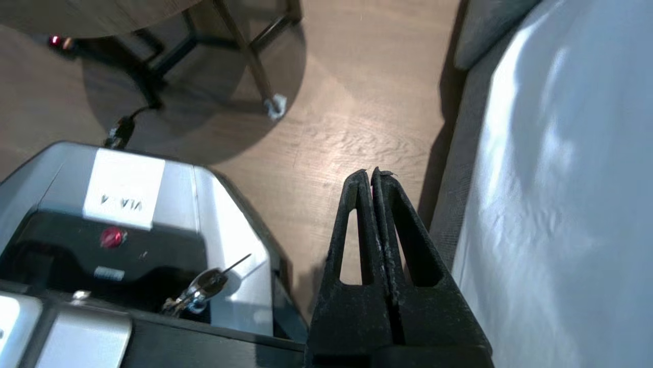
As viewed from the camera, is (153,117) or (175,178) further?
(153,117)

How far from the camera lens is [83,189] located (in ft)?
1.668

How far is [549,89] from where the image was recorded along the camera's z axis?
0.285 meters

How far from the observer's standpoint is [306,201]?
673 mm

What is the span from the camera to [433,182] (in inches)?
26.25

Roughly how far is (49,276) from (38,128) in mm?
361

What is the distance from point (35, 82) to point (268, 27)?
495 millimetres

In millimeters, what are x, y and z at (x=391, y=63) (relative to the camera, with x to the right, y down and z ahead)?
(137, -257, 697)

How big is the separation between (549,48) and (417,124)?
0.376 meters

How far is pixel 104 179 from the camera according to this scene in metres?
0.510

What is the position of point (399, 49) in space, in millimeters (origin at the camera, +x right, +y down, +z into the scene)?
(155, -287, 701)

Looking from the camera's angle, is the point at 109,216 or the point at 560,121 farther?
the point at 109,216

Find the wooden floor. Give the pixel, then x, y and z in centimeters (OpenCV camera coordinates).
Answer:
[336, 133], at (2.0, -10.7, 68.3)

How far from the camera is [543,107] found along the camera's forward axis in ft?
0.935

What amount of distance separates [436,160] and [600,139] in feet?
1.492

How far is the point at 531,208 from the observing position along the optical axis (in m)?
0.278

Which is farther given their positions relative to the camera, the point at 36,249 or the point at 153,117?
the point at 153,117

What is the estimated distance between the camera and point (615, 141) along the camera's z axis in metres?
0.204
